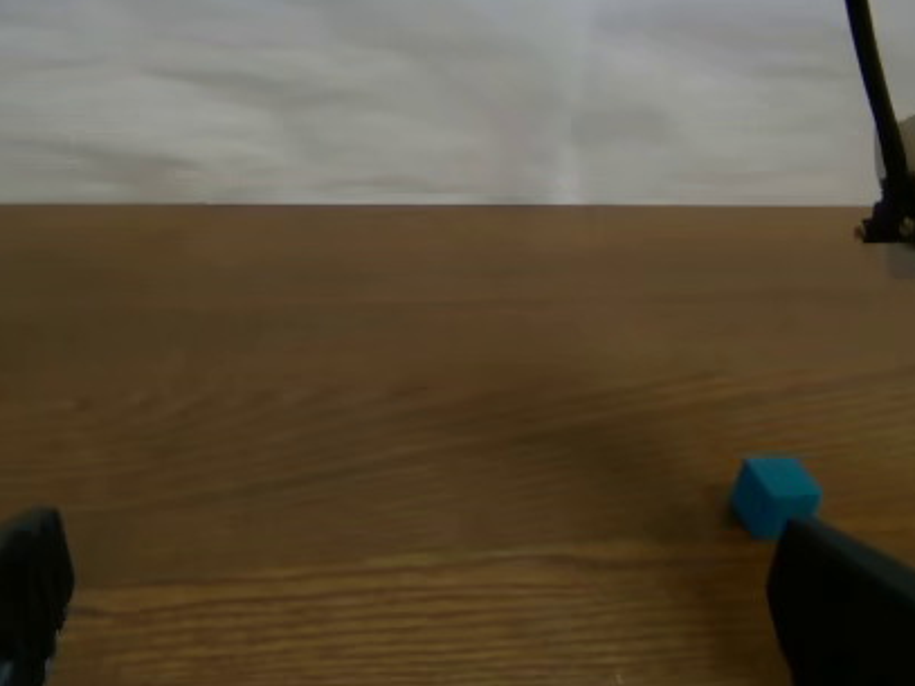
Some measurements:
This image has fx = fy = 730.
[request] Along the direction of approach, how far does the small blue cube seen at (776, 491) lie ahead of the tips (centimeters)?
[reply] Around 19.3 centimeters to go.
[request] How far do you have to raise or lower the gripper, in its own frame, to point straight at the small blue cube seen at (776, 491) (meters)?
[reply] It's 0.155 meters down in the gripper's frame.
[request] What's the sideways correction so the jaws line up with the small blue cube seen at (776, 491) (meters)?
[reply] 0.154 meters to the right or so.
